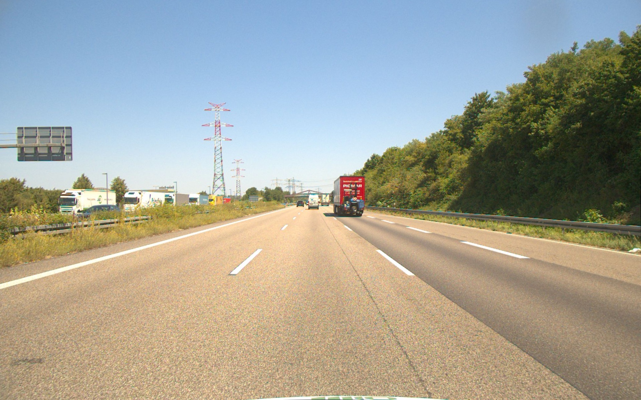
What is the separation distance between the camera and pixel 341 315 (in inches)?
286

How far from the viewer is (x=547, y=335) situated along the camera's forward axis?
6112 millimetres

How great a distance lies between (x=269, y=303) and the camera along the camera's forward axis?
806cm

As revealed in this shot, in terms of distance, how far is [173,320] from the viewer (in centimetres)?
682

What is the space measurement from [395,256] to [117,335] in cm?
985

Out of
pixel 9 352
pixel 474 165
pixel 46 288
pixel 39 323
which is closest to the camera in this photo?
pixel 9 352

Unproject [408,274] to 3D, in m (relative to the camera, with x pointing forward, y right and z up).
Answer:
(11.27, 1.74, -1.55)

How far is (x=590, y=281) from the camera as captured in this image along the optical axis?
10.3 meters

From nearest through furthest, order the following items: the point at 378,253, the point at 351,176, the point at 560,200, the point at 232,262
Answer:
the point at 232,262
the point at 378,253
the point at 560,200
the point at 351,176

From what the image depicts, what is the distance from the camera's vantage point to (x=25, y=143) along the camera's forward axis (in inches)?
1847

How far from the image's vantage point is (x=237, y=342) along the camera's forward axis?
5.83m

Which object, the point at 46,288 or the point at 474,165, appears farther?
the point at 474,165

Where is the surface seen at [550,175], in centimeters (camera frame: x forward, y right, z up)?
(3337, 1392, 124)

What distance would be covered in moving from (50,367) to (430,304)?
5137 mm

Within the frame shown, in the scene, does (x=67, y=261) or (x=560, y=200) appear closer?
(x=67, y=261)

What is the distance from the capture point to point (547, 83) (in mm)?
38602

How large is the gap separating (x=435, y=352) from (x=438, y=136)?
71.0 meters

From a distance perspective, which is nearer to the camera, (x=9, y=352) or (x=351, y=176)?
(x=9, y=352)

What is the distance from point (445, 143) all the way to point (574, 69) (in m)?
29.3

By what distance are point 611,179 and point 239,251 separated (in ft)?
65.7

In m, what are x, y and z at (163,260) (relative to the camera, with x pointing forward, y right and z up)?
(13.89, -4.19, -1.56)

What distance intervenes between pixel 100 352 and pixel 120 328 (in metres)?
1.05

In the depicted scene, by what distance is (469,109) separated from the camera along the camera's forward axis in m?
66.5
